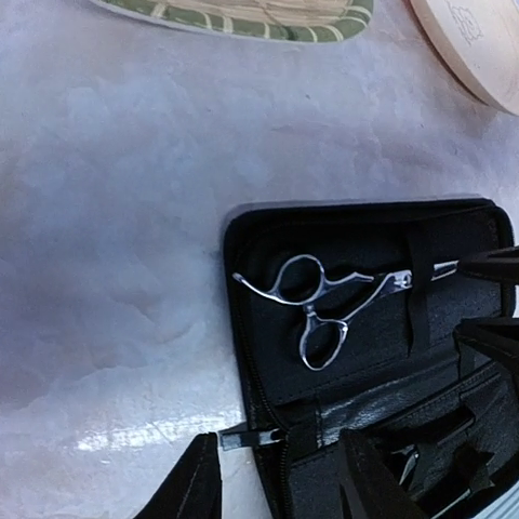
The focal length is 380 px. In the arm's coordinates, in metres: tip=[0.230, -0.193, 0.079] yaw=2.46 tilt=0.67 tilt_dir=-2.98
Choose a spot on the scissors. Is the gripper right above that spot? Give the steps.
Scissors: pixel (394, 281)
Going straight down, the gripper lands at: (197, 381)
Offset right in the picture ≈ 0.102 m
Offset up in the picture ≈ 0.041 m
Picture right, in the arm's axes = (cos(yaw), sin(yaw)) = (cos(2.46), sin(2.46)) = (-0.777, 0.630)
Picture up, in the arm's axes = (-sin(yaw), cos(yaw)) = (-0.630, -0.777)
Move = offset right × picture right + offset up × picture up = 0.102 × (-0.777, 0.630) + 0.041 × (-0.630, -0.777) = (-0.105, 0.032) m
New position = tip + move = (0.230, -0.193) + (-0.105, 0.032) = (0.125, -0.161) m
Length of the move = √((-0.105)² + 0.032²) = 0.110 m
Lined up (within 0.02 m)? 0.110 ≥ 0.02, so no
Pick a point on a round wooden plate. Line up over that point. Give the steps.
Round wooden plate: pixel (482, 38)
Going straight down, the gripper lands at: (197, 381)
Offset right in the picture ≈ 0.256 m
Offset up in the picture ≈ 0.258 m
Picture right, in the arm's axes = (cos(yaw), sin(yaw)) = (cos(2.46), sin(2.46)) = (-0.777, 0.630)
Picture up, in the arm's axes = (-sin(yaw), cos(yaw)) = (-0.630, -0.777)
Move = offset right × picture right + offset up × picture up = 0.256 × (-0.777, 0.630) + 0.258 × (-0.630, -0.777) = (-0.361, -0.039) m
New position = tip + move = (0.230, -0.193) + (-0.361, -0.039) = (-0.131, -0.232) m
Length of the move = √((-0.361)² + (-0.039)²) = 0.363 m
Lined up to begin with (within 0.02 m)? 0.363 ≥ 0.02, so no
